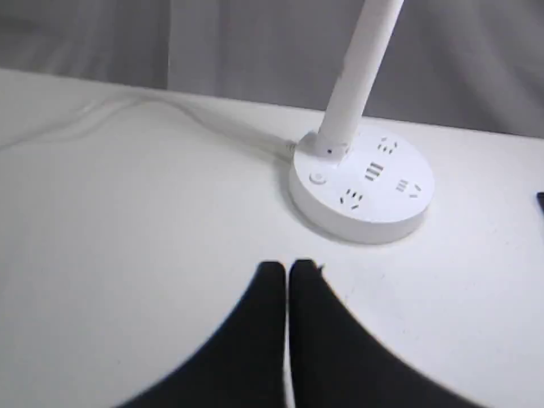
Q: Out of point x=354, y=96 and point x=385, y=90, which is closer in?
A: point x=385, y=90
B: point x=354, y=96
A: B: point x=354, y=96
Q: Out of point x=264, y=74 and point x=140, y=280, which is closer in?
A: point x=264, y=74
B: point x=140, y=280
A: B: point x=140, y=280
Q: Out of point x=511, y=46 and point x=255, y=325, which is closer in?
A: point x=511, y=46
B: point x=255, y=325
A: B: point x=255, y=325
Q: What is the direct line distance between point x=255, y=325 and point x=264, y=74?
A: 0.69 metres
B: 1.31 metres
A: B: 1.31 metres
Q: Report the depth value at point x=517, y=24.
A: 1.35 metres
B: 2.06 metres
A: A: 1.35 metres
